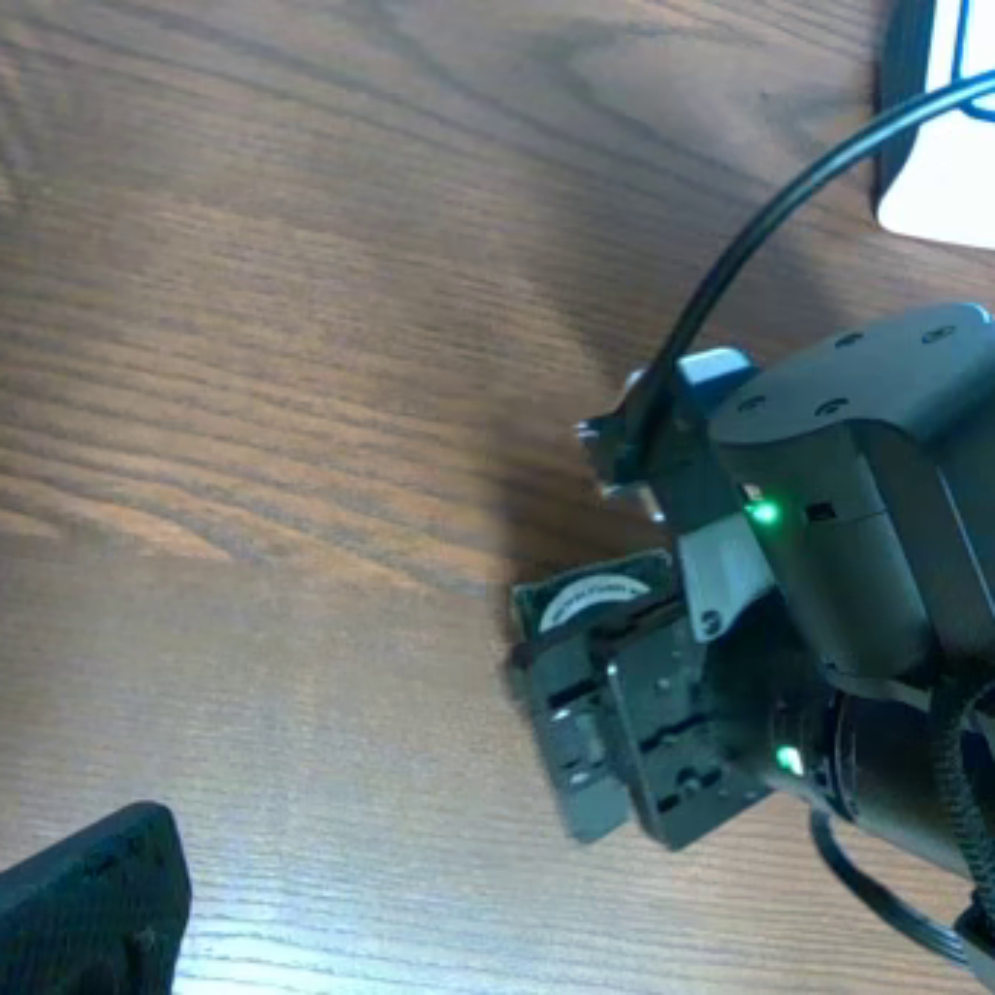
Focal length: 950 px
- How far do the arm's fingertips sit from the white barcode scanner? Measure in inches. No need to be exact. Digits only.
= 16
